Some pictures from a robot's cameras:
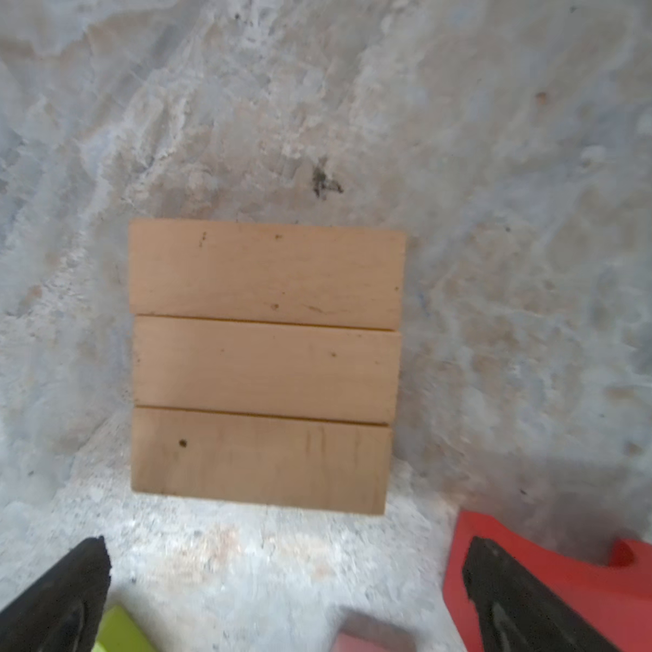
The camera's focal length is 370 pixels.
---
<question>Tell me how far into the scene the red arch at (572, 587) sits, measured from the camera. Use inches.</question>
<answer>3.6</answer>
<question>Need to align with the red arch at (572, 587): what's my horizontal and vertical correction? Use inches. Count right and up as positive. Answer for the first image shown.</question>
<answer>+2.9, -0.1</answer>
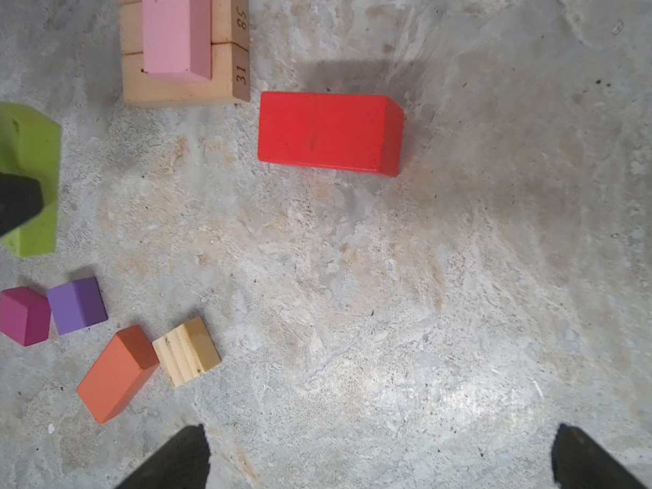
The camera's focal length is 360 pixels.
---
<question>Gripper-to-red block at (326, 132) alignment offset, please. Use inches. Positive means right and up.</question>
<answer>-0.8, +2.1</answer>
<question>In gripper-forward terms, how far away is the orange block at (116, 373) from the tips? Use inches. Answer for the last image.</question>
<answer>4.4</answer>
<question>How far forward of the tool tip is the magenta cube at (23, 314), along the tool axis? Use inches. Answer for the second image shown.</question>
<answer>5.8</answer>
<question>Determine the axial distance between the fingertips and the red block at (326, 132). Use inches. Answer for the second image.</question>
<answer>3.9</answer>
